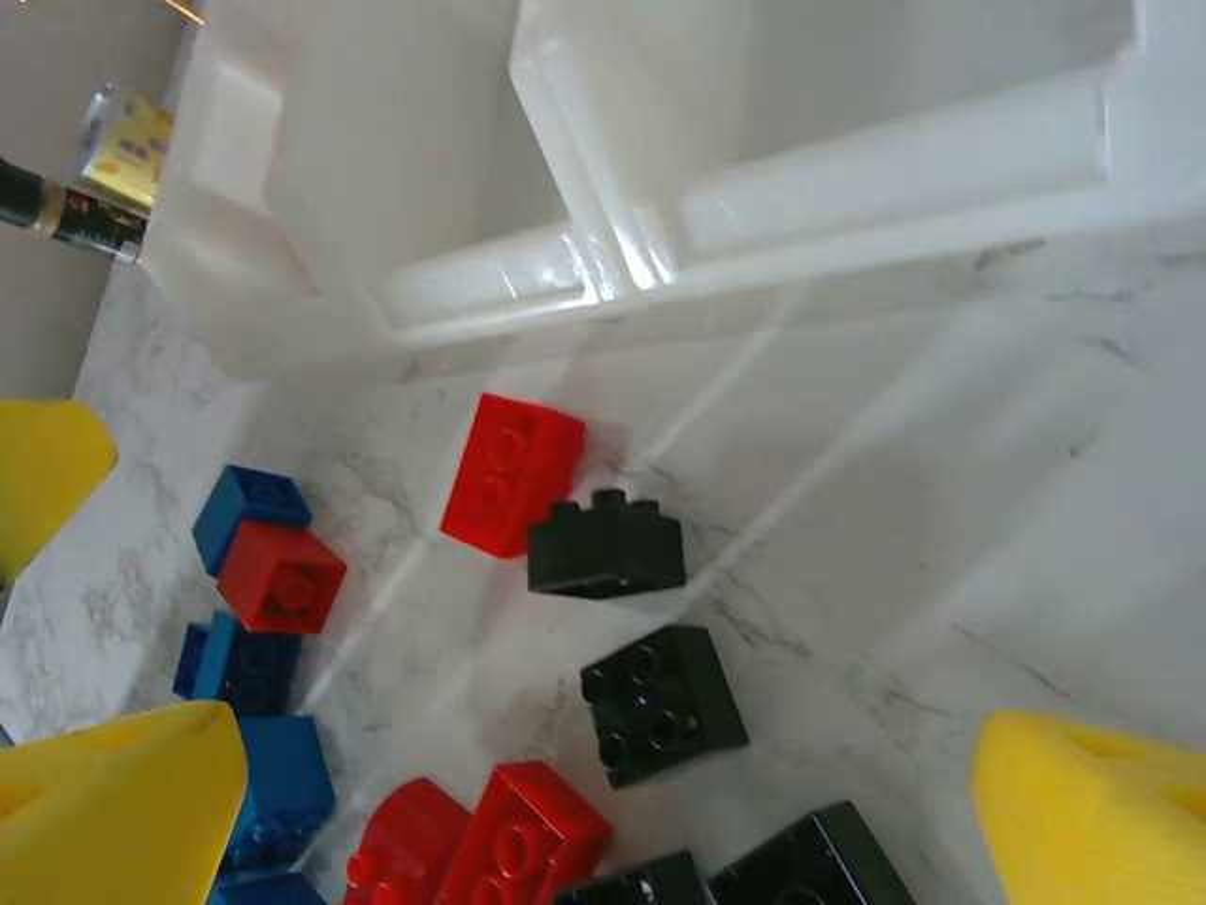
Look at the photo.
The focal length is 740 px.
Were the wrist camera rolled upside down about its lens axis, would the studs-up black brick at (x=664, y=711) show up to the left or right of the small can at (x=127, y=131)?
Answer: left
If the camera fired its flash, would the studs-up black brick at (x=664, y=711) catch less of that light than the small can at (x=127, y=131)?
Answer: no
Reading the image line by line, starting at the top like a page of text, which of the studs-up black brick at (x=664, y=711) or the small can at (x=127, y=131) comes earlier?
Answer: the small can
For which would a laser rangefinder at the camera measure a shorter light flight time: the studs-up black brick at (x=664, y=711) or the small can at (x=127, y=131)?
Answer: the studs-up black brick
